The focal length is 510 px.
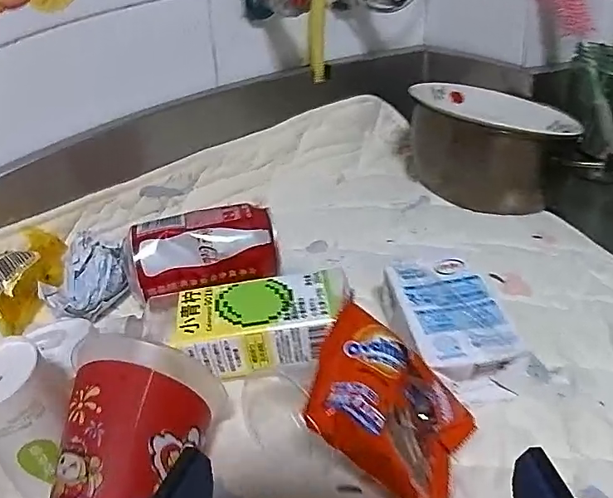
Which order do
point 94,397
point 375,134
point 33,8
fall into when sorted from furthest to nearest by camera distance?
point 375,134, point 33,8, point 94,397

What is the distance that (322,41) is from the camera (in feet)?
1.844

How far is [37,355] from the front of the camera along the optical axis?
238 millimetres

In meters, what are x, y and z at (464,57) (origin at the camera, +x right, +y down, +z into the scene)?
(0.200, -0.259, 0.623)

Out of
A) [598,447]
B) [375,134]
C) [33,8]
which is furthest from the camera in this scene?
[375,134]

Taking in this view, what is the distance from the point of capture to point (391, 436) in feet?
0.684

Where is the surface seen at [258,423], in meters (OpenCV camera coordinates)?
(-0.030, 0.102, 0.290)

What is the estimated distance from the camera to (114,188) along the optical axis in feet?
1.523

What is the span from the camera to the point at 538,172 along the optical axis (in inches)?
17.60

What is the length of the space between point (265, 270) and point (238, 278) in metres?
0.021

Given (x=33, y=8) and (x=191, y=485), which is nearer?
(x=191, y=485)

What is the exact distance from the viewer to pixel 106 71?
1.449ft

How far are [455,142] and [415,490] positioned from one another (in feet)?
1.130

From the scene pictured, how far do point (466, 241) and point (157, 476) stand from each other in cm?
33.4

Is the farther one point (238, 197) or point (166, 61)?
point (238, 197)

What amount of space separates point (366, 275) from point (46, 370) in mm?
255

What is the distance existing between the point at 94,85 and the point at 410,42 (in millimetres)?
429

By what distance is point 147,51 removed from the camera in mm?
459

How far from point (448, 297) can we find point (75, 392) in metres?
0.226

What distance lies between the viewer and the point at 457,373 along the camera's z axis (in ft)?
0.871

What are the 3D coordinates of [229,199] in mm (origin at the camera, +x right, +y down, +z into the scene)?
(-80, -52, 526)

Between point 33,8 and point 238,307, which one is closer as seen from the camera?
point 238,307

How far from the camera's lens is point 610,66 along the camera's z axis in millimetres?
509
